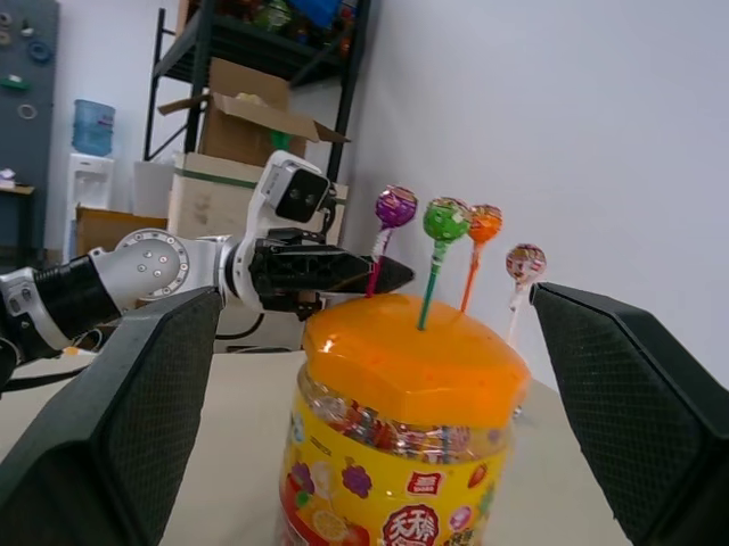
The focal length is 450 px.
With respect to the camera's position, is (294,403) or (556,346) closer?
(556,346)

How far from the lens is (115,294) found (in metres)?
0.337

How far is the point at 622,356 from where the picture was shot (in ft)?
0.231

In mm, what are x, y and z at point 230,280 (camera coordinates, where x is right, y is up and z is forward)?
(-98, -6, 344)

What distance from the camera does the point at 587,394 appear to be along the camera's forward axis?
0.262 feet

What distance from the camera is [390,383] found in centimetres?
22.2

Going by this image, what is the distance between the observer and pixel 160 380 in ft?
0.227

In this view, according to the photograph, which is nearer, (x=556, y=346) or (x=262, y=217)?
(x=556, y=346)

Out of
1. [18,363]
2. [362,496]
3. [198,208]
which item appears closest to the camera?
[362,496]

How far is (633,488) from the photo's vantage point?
0.222 feet

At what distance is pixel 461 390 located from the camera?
227mm

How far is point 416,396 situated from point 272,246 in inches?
6.12

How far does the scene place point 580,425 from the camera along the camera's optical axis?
8.2 cm

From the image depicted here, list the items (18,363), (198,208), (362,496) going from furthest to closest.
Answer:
(198,208)
(18,363)
(362,496)

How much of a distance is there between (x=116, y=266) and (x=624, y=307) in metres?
0.348

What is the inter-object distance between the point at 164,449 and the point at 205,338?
0.087 feet

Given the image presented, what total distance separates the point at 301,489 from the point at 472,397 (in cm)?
11.0

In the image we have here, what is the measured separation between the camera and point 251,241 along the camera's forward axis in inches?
12.99

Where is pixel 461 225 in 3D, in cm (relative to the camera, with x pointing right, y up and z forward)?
(5.5, 2.5, 23.9)

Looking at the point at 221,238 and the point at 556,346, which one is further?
the point at 221,238

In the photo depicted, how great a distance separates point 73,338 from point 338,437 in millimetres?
231

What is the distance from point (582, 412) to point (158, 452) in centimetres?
7.3

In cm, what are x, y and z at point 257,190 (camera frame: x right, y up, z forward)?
(-7.6, 6.2, 34.0)
